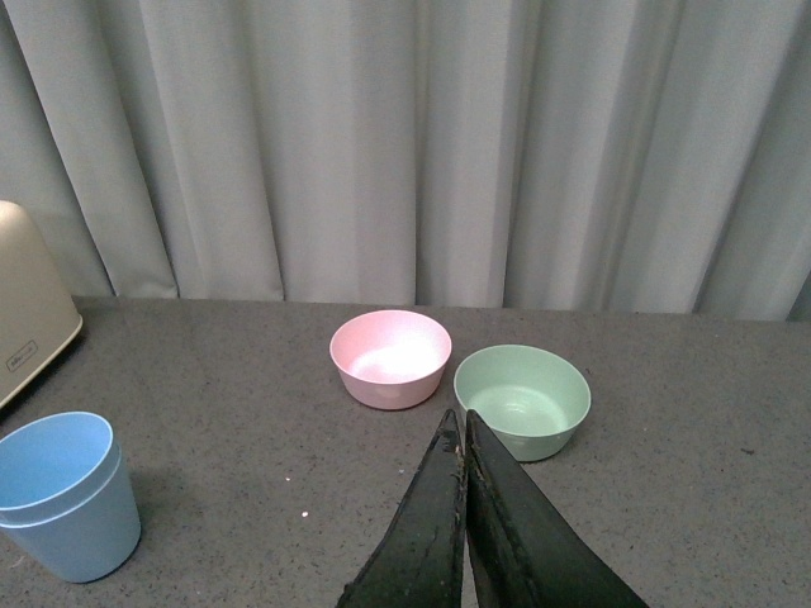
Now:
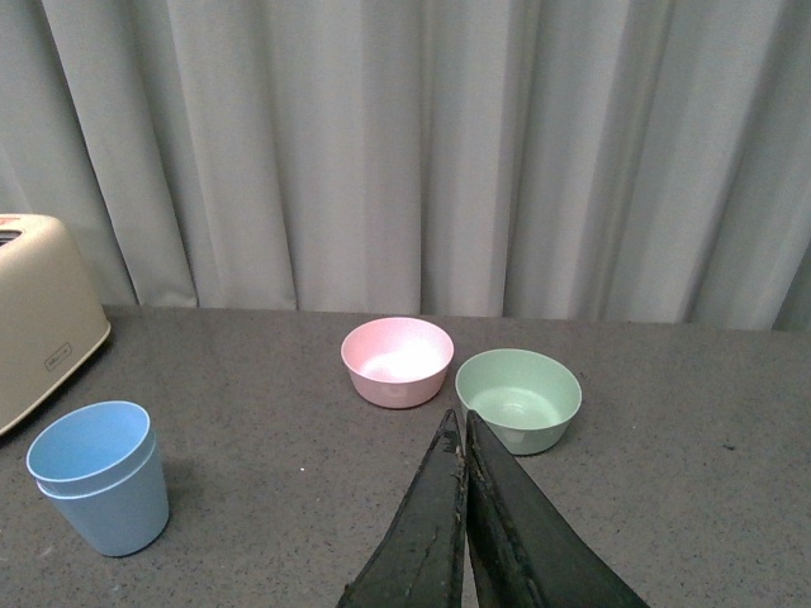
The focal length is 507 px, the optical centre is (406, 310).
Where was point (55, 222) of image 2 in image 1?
[14, 208]
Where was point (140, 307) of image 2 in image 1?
[116, 298]
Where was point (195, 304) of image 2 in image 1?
[175, 295]
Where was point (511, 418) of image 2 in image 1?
[514, 420]
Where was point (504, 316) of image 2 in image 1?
[505, 306]
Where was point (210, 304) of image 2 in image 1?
[192, 295]
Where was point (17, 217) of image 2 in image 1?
out of view
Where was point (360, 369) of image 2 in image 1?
[350, 367]
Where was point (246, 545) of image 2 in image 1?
[225, 567]
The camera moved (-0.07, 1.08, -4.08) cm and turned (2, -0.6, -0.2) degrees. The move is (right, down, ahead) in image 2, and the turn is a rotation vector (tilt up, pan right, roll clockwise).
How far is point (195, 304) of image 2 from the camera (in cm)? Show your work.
Match in image 1: (175, 295)
Lens distortion: small
Without the rotation = (175, 295) rotated by (-2, 0.6, 0.2) degrees = (182, 312)
Disparity in x = 182 - 195 = -13 px
Pixels from centre = 182 - 406 = -224 px
Depth = (focal length * move right - pixels from centre * move ahead) / disparity = (507 * (-0.07) - (-224) * (-4.08)) / (-13) = (-35.49 - 913.92) / (-13) = -949.41 / (-13) = 73.0 cm
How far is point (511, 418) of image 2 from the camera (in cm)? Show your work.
Match in image 1: (514, 420)
Lens distortion: small
Without the rotation = (514, 420) rotated by (-2, 0.6, 0.2) degrees = (520, 439)
Disparity in y = 439 - 418 = 21 px
Pixels from centre = 439 - 310 = 129 px
Depth = (focal length * move down - pixels from centre * move ahead) / disparity = (507 * 1.08 - 129 * (-4.08)) / 21 = (547.56 - (-526.32)) / 21 = 1073.88 / 21 = 51.1 cm
